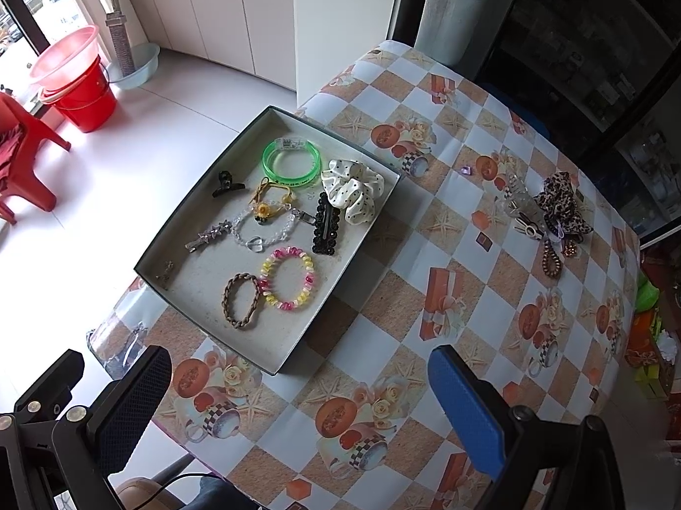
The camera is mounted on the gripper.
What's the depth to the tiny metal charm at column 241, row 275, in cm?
35.5 cm
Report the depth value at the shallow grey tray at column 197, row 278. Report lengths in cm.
36.0 cm
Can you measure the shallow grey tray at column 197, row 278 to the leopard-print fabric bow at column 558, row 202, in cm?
55.8 cm
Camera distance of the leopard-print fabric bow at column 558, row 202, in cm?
35.4 cm
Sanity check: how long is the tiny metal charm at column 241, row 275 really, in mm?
62 mm
